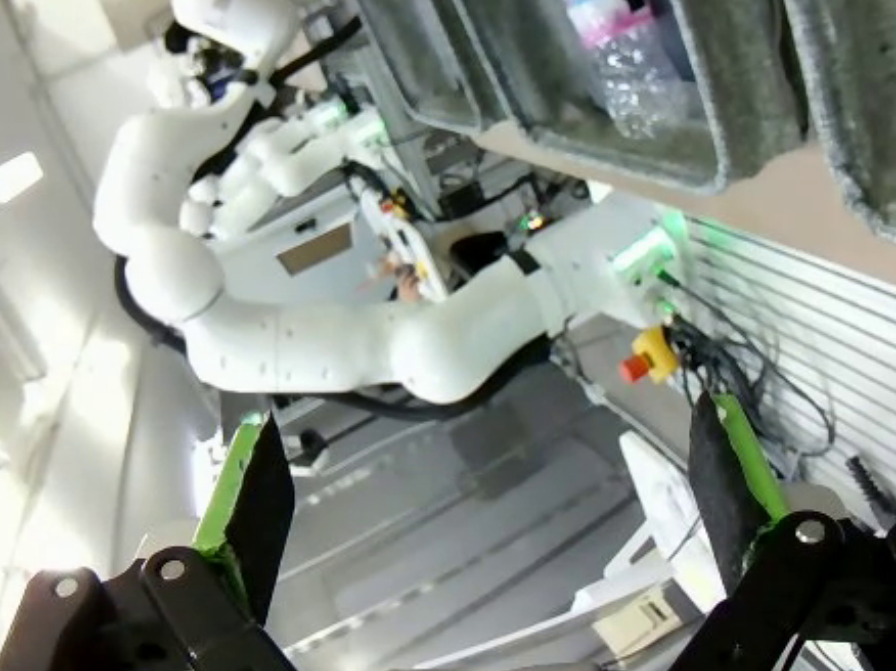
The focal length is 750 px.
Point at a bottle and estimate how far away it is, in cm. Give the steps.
Pixel: (639, 88)
Edge pixels: (580, 33), (648, 3)
Span in pixels = sqrt((648 - 580)^2 + (33 - 3)^2) = 74 px
Physical span: about 5.0 cm
Depth = focal length * physical span / span in pixels = 750 * 5.0 / 74 = 50.7 cm
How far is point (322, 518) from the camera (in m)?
4.321
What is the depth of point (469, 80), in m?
0.680
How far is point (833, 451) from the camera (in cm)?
80.2
